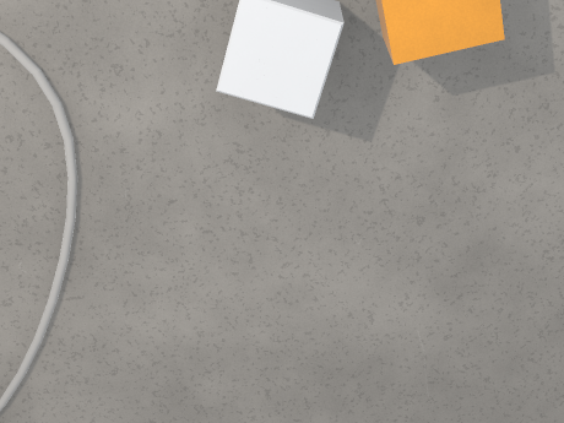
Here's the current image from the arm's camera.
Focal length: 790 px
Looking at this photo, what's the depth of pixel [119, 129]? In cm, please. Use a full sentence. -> From the viewpoint of this photo, pixel [119, 129] is 35.2 cm away.
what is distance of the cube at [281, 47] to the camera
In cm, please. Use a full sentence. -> Looking through the camera, the cube at [281, 47] is about 29.5 cm away.
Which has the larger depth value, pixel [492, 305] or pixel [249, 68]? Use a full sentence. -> Between pixel [492, 305] and pixel [249, 68], the object deeper in the scene is pixel [492, 305].
